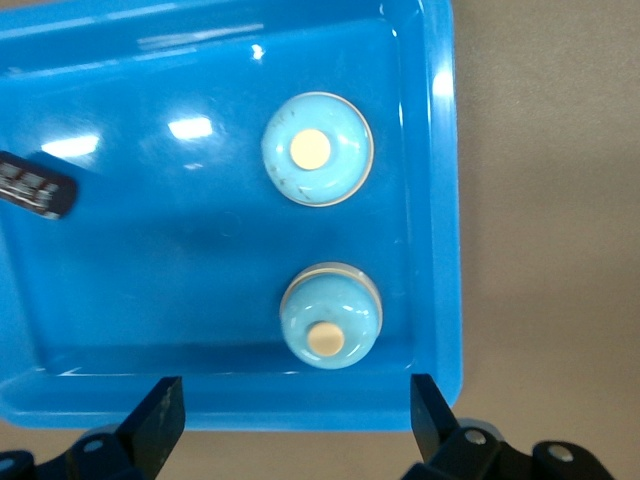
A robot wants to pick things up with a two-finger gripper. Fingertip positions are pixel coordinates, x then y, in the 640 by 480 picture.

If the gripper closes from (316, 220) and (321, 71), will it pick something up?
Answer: Yes

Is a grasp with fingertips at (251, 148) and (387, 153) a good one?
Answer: Yes

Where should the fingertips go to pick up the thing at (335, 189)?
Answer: [[311, 218], [325, 73]]

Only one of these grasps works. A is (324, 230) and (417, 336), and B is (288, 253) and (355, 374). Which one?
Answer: B

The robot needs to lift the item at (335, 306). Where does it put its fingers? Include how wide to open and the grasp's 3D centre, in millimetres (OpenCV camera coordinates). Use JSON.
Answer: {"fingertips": [[265, 292], [395, 327]], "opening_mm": 83, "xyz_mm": [5, 42, 240]}

